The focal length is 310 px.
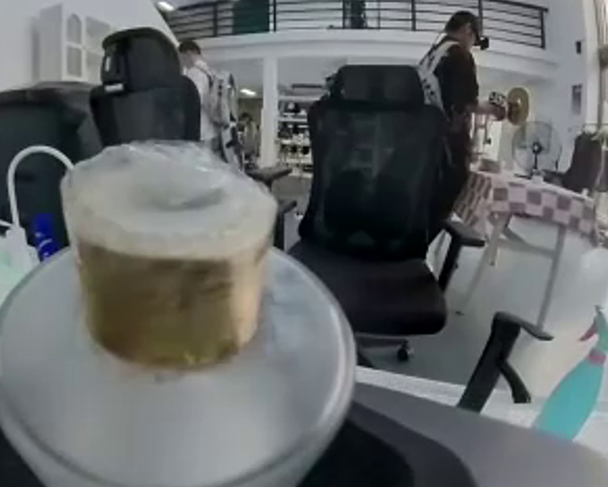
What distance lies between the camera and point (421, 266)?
1185mm

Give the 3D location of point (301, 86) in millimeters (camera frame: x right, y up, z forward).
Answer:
(118, 3325, 6545)

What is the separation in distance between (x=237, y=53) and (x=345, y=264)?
19.250 ft

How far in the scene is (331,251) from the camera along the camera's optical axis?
1246 millimetres

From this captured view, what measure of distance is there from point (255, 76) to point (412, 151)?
5.843m

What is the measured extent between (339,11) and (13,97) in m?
6.523

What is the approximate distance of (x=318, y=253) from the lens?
120.8 cm

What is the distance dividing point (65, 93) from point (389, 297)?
126.9cm

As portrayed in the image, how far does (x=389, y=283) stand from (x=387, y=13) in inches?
247.26

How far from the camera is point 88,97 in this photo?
889 millimetres

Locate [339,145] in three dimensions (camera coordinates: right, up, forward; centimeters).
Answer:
(14.9, 37.4, 124.8)

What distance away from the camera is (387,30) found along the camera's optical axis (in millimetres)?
5253

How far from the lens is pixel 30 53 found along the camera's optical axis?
4.994ft

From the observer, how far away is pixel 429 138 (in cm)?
118.7

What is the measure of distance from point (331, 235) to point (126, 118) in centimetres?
88.0

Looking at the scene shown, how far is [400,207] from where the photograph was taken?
124.6cm

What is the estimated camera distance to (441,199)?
1.883 meters

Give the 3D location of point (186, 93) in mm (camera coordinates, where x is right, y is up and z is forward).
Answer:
(-275, 387, 713)
